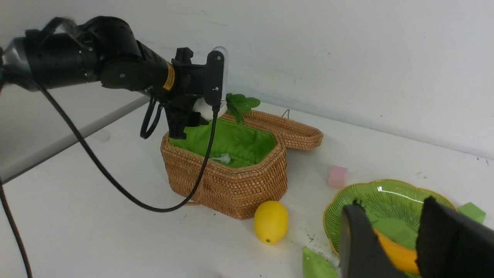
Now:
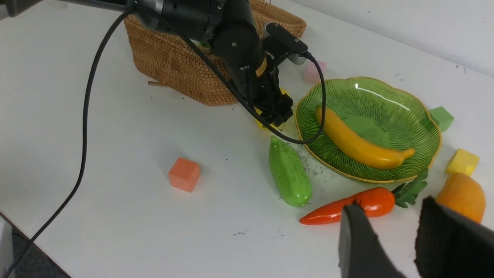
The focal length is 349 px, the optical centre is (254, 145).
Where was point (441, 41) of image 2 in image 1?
[456, 137]
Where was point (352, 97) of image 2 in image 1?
[378, 199]
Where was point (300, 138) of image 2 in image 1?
[332, 247]
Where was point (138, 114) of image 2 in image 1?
[174, 234]
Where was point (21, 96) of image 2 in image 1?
[67, 225]
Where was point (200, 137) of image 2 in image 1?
[233, 253]
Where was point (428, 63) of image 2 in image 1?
[448, 158]
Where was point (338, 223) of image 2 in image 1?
out of view
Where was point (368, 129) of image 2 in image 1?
[400, 232]
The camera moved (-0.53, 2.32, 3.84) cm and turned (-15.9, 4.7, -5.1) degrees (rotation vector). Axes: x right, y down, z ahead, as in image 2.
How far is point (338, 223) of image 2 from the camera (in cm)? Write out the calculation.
In image 1: out of view, so can't triangulate
Estimated depth ≈ 53.3 cm
